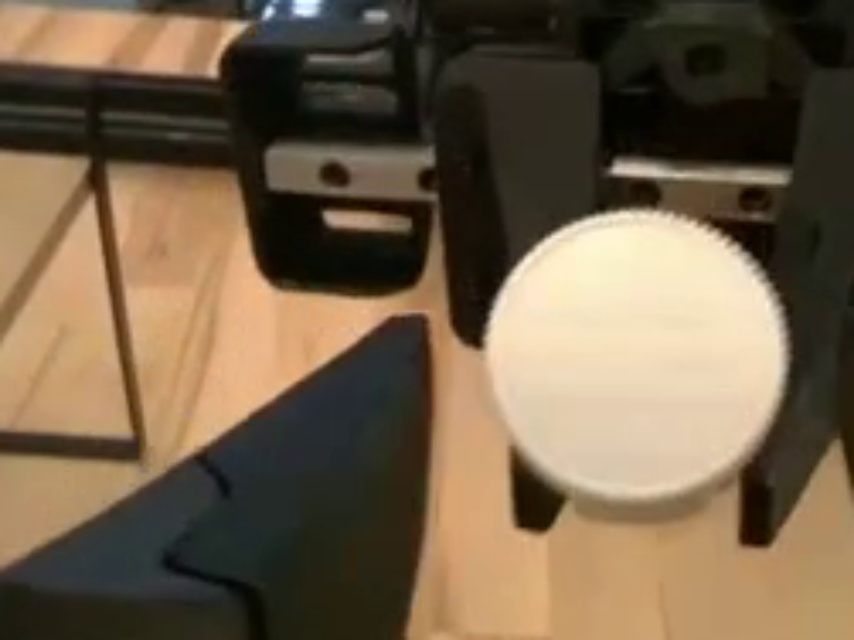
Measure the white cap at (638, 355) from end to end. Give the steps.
True size ≈ 2.6 cm
Edge pixels: (593, 220), (688, 505)
Apparent size = √((688 - 593)² + (505 - 220)²) = 300 px
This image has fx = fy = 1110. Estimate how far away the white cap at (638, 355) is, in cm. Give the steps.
Depth = focal length · true size / apparent size = 1110 · 2.6 / 300 = 9.6 cm
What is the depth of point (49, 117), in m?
0.651
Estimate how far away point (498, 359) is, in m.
0.098
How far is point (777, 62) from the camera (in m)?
0.204
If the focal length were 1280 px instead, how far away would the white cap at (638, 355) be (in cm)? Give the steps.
Depth = focal length · true size / apparent size = 1280 · 2.6 / 300 = 11.1 cm
